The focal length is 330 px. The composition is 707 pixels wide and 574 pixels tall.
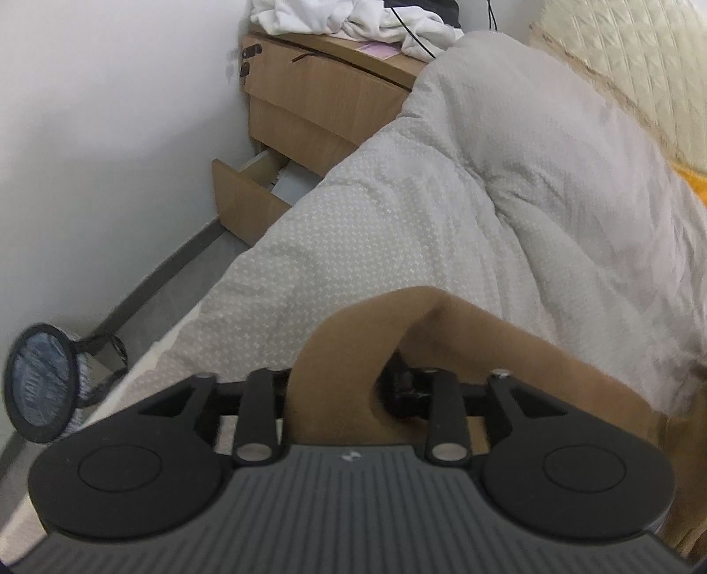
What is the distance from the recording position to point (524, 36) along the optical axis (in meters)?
0.620

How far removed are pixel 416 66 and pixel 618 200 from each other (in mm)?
421

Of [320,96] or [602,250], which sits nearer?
[602,250]

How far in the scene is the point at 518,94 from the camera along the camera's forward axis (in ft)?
1.327

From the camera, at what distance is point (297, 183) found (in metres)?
0.902

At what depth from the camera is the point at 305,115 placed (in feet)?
2.207

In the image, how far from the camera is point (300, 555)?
3.7 centimetres

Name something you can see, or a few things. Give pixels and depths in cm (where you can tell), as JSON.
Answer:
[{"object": "small fan", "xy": [39, 389]}, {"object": "open drawer", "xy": [243, 198], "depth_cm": 86.6}, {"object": "wooden nightstand", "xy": [318, 92], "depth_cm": 61.1}, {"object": "tan garment", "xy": [486, 348]}, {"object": "bed", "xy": [486, 198], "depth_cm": 38.7}]

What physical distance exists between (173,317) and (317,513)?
0.997 meters

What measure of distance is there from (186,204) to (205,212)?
0.092 m

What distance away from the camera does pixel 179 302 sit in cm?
91.4

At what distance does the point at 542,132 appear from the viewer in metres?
0.387

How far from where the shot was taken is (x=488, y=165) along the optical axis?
0.397m

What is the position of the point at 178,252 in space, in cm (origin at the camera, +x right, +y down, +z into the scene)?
(-53.8, -8.5, 92.3)

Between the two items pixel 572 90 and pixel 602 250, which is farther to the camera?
pixel 572 90

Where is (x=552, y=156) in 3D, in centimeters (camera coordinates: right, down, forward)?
(26.8, -16.8, 37.9)

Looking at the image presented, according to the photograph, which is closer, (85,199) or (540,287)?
(540,287)

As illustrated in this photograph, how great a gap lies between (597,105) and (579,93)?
4.2 centimetres
